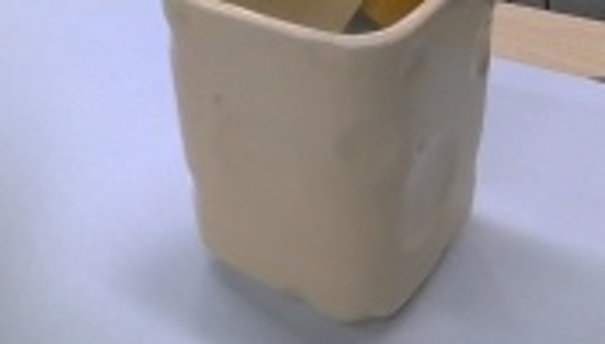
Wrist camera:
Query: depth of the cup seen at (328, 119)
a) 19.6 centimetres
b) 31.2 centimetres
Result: a
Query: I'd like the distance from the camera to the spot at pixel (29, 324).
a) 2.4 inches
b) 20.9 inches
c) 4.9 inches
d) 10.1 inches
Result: d
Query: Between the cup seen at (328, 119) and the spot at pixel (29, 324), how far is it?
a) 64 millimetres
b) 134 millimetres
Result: b
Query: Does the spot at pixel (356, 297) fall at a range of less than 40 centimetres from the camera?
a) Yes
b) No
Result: a
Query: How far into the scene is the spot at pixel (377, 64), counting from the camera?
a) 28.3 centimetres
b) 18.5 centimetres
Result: b
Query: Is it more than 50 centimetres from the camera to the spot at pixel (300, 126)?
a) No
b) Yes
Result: a
